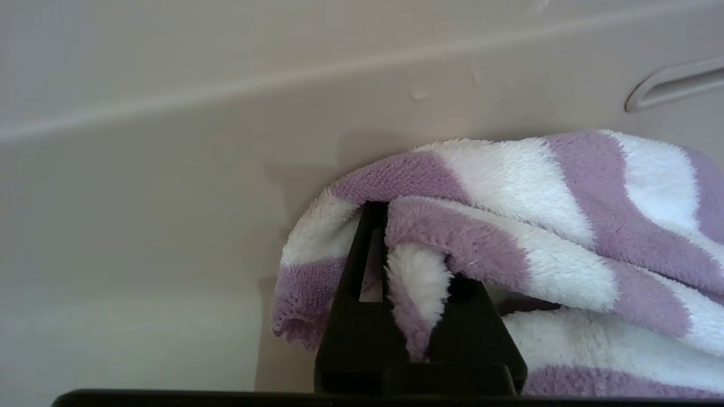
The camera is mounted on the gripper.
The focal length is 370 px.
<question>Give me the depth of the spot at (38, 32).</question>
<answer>About 11.1 centimeters</answer>
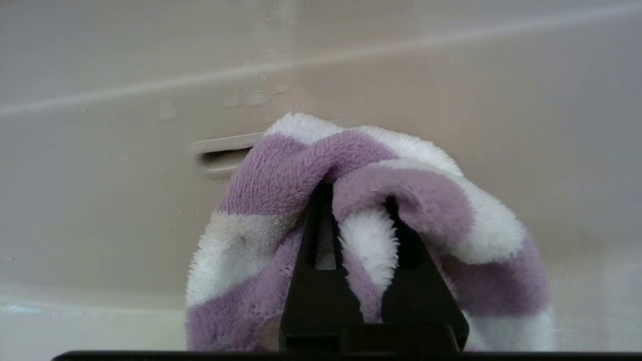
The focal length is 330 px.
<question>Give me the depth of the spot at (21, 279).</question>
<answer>About 18.9 centimeters</answer>
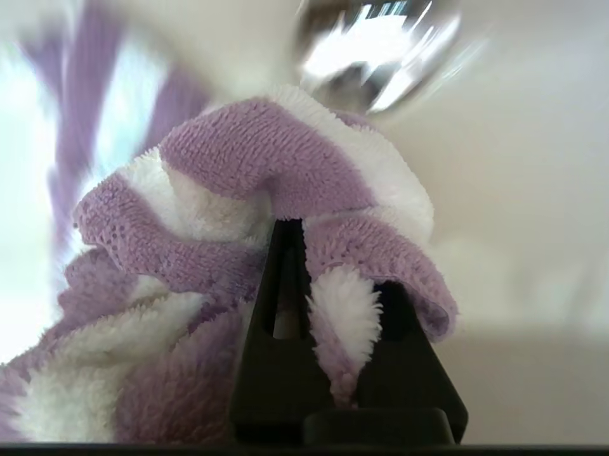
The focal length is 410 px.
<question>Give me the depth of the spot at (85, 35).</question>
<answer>About 19.7 centimeters</answer>
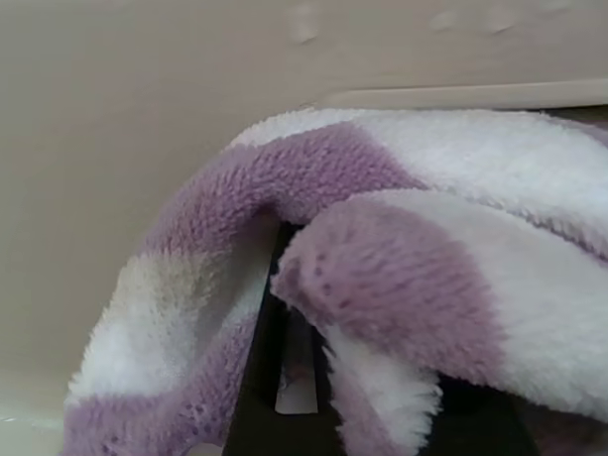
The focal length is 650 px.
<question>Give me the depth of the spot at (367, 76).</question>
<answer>About 13.3 centimeters</answer>
